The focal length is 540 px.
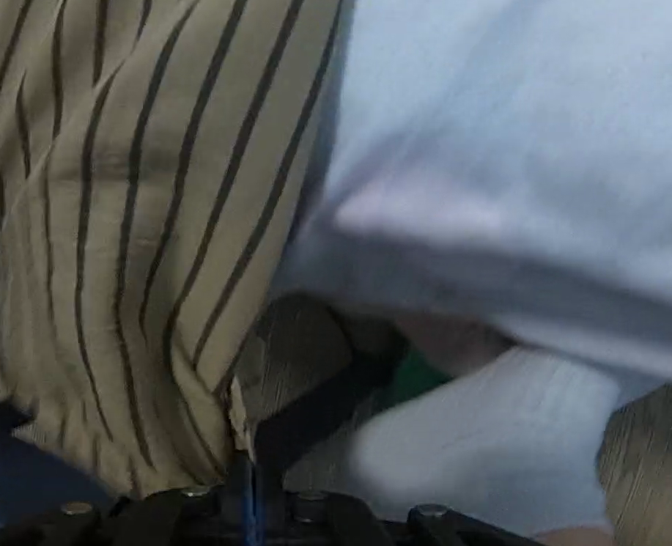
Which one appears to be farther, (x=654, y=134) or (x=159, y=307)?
(x=159, y=307)

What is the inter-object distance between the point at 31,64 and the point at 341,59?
0.339 ft

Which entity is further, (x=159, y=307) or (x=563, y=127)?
(x=159, y=307)

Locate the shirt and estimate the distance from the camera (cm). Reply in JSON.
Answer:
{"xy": [119, 153], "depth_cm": 14.7}

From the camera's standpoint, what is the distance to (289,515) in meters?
0.090

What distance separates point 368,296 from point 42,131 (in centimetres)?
12.6

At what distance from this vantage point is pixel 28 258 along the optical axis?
162mm

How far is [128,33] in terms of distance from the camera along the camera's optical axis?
0.498 ft

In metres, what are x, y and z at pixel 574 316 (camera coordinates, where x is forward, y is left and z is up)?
(0.176, -0.083, -0.013)

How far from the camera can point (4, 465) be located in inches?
9.23

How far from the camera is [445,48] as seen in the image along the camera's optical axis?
0.138 meters

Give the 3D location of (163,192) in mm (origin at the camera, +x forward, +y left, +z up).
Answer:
(149, 48, 24)

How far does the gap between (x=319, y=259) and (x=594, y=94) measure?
3.80 inches

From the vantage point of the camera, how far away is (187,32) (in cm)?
13.8

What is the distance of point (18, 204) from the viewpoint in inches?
6.44

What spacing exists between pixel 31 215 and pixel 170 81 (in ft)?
0.219

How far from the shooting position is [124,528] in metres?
0.072

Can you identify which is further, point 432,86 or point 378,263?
point 378,263
